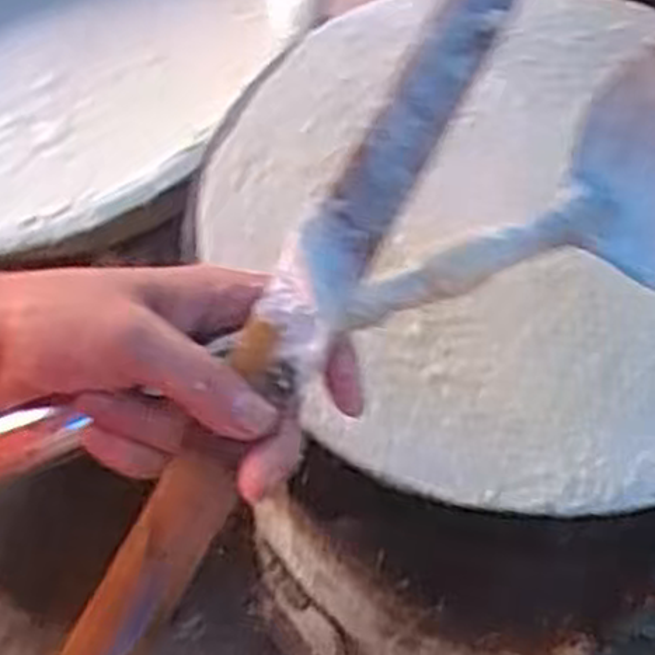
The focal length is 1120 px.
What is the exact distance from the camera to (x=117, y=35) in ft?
3.734

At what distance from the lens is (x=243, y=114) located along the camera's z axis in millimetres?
701

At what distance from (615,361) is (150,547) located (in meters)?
0.304

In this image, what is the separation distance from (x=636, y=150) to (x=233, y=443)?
0.602 feet

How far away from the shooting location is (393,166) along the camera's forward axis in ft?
1.286

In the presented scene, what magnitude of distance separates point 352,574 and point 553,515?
23.0cm

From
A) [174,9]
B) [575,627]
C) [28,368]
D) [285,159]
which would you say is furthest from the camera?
[174,9]

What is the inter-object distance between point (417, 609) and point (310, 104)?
13.23 inches

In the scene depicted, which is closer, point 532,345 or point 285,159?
point 532,345

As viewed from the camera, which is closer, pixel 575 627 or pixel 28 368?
pixel 28 368

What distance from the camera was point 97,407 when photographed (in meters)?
0.379

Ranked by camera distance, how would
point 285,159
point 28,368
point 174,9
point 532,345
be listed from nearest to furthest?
point 28,368 → point 532,345 → point 285,159 → point 174,9

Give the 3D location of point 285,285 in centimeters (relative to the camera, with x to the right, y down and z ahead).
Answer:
(-1.5, -1.5, 38.7)

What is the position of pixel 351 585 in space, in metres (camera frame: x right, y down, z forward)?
(0.016, 0.177, 0.777)

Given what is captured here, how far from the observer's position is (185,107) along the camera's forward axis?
38.61 inches

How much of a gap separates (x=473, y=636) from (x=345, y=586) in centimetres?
9.4

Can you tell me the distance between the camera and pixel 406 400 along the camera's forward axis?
22.94 inches

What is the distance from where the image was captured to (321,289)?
383 mm

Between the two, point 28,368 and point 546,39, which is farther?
point 546,39

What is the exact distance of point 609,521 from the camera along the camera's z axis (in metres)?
0.562

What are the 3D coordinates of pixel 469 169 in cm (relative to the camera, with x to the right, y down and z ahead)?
(8.6, -9.7, 67.7)

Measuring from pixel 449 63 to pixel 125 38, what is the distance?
803 mm

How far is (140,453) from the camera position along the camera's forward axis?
0.385 m
